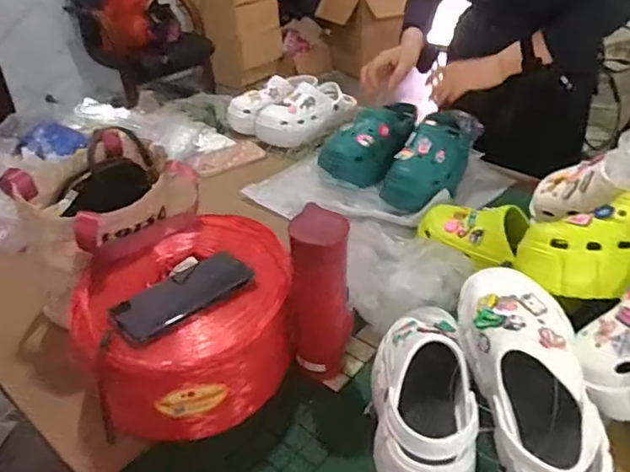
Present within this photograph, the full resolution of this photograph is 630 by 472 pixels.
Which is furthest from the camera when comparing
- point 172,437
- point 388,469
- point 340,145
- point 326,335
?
point 340,145

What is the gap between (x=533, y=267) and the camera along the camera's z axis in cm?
65.2

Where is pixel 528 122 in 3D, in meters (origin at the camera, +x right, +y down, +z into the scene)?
(0.451, -0.240, 1.157)

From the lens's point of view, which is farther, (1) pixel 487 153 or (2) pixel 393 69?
(1) pixel 487 153

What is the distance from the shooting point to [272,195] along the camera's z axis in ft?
3.45

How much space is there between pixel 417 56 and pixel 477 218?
43.0 centimetres

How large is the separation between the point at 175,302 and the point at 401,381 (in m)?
0.29

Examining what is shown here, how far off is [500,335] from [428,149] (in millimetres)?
504

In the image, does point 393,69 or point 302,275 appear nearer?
point 302,275

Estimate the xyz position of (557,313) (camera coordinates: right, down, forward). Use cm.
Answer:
(26.4, 8.4, 59.5)

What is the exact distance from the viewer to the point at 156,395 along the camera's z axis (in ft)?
1.88

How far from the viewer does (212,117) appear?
142.8cm

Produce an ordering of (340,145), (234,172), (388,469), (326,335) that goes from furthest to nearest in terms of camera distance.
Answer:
(234,172)
(340,145)
(326,335)
(388,469)

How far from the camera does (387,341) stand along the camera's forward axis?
653 millimetres

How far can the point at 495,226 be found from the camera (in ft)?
2.59

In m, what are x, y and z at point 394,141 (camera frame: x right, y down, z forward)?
(0.151, -0.180, 1.041)

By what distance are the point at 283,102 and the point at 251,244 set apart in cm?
62.0

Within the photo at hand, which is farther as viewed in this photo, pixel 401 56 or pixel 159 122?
pixel 159 122

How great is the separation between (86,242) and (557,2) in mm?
1018

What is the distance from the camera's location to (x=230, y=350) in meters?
0.59

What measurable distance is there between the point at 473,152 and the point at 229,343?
780 millimetres

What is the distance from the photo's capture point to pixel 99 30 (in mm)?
2636

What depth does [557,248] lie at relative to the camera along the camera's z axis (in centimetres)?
63.6
